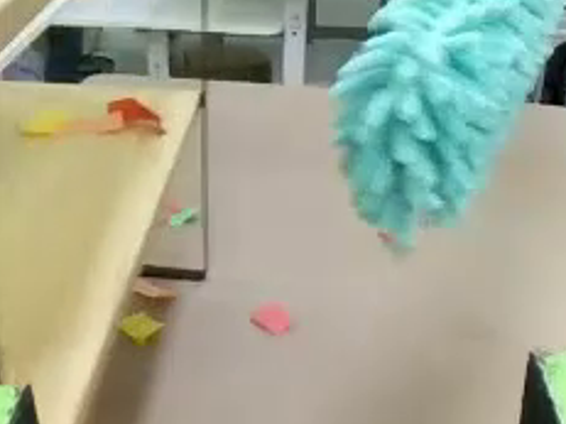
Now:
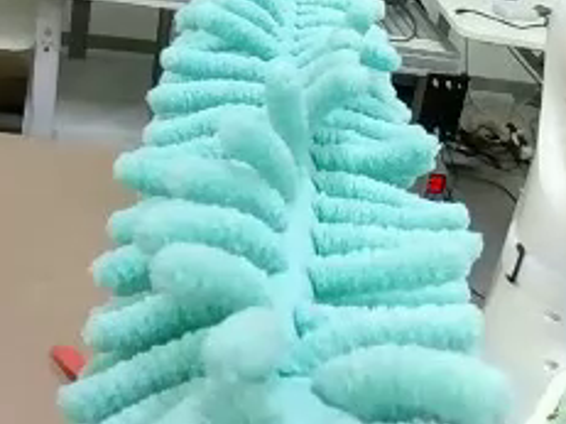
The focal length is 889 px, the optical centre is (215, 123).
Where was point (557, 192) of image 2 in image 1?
out of view
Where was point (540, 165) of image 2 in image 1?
out of view
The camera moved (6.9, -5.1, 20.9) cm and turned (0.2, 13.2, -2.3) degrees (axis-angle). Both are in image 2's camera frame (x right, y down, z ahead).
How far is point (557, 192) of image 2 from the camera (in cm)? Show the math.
Same point in image 1: out of view, so can't triangulate
Estimated depth ≈ 66.4 cm
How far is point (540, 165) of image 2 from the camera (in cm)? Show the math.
Same point in image 1: out of view, so can't triangulate
Estimated depth ≈ 68.3 cm
